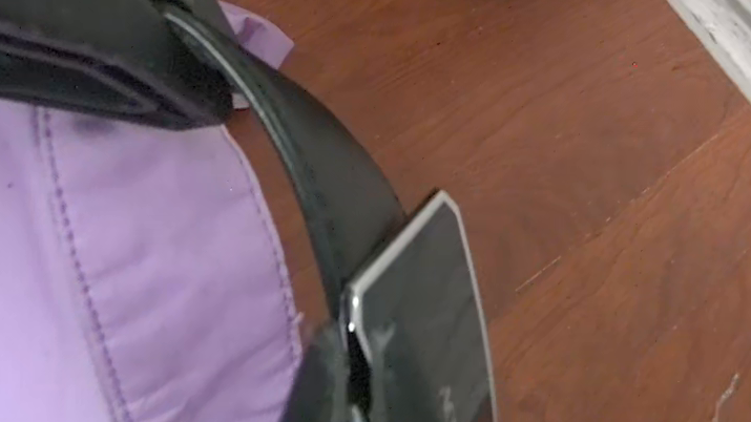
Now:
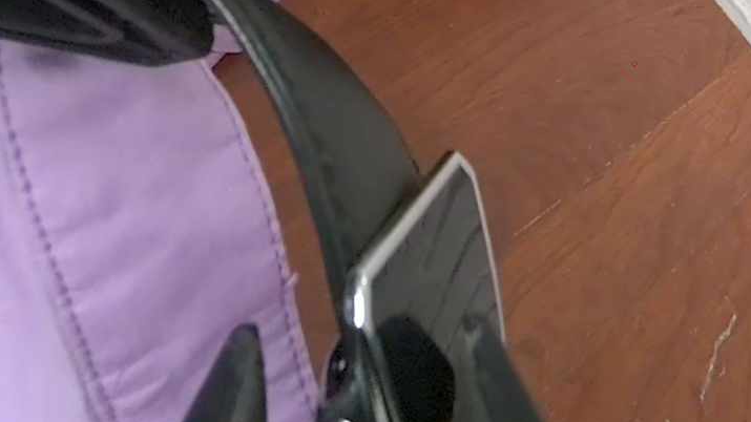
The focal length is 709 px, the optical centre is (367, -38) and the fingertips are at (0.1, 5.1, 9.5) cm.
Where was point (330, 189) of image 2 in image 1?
[332, 240]
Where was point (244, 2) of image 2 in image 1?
[259, 78]
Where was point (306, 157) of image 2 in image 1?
[311, 213]
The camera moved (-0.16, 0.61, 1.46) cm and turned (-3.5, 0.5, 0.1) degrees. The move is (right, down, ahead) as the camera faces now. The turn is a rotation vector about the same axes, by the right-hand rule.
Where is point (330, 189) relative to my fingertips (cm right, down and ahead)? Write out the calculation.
In image 1: (332, 240)
Lens distortion: small, but non-square pixels can throw off triangulation
Estimated depth ≈ 9.0 cm
Right of the camera ≈ -0.5 cm
Down from the camera ≈ 2.7 cm
From the fingertips = (right, down, depth) - fingertips = (-0.5, 2.7, 9.0) - (0.1, 5.1, 9.5) = (-0.6, -2.4, -0.5) cm
Between the fingers? no
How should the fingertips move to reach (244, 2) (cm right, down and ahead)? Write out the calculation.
In image 1: (259, 78)
Lens distortion: small, but non-square pixels can throw off triangulation
Estimated depth ≈ 9.2 cm
Right of the camera = (x - centre x) · depth / focal length = (244 - 367) · 9.2 / 709 = -1.6 cm
Down from the camera = (y - centre y) · depth / focal length = (2 - (-38)) · 9.2 / 709 = 0.5 cm
From the fingertips = (right, down, depth) - fingertips = (-1.6, 0.5, 9.2) - (0.1, 5.1, 9.5) = (-1.7, -4.6, -0.3) cm
Between the fingers? no
